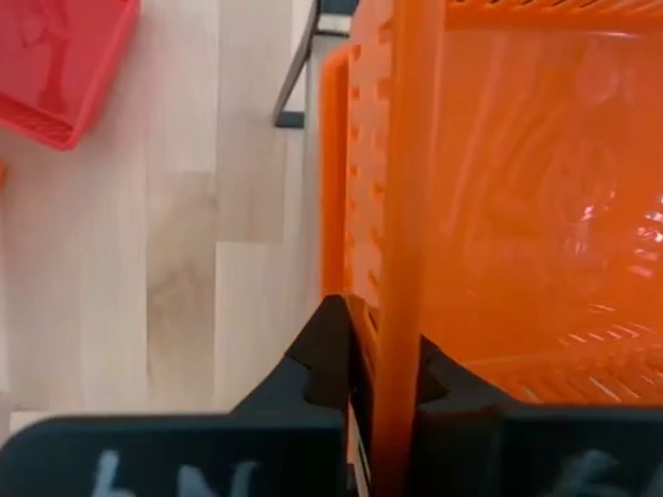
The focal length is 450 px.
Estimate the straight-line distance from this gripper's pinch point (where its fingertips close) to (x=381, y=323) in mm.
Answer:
45

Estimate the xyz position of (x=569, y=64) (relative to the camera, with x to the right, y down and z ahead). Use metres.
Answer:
(0.088, -0.068, 0.171)

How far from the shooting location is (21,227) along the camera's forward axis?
0.286m

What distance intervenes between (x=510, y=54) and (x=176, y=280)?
250mm

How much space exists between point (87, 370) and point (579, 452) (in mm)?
345

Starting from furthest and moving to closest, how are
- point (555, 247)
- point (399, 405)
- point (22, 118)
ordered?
point (22, 118), point (555, 247), point (399, 405)

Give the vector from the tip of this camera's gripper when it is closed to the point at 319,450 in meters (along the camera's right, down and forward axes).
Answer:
(-0.003, -0.003, -0.074)

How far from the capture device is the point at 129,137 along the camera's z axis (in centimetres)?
29.4

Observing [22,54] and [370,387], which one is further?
[22,54]

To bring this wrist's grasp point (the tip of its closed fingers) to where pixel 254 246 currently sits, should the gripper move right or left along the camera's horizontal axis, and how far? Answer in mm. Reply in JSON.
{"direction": "left", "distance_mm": 59}

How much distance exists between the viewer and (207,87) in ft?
0.988

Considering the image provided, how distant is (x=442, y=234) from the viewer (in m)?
0.172

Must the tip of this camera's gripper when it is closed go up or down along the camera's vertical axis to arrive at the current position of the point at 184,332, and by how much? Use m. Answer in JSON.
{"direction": "down", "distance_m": 0.043}

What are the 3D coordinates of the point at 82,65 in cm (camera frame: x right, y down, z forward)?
(-16.3, -12.0, 28.0)

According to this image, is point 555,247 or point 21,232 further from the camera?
point 21,232

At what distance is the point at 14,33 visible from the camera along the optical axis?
27.0 cm

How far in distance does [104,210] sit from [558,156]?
0.891ft

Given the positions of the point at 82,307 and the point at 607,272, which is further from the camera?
the point at 82,307

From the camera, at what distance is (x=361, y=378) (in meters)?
0.080

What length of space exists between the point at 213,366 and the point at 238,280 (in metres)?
0.069

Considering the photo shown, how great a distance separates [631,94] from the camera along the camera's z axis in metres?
0.182

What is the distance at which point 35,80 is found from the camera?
276mm

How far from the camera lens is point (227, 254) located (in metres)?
0.321

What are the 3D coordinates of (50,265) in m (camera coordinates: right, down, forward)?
(-0.194, 0.012, 0.294)

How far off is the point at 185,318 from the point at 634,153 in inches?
11.02

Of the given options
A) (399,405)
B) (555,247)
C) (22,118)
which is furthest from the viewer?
(22,118)

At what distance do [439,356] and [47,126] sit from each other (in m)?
0.284
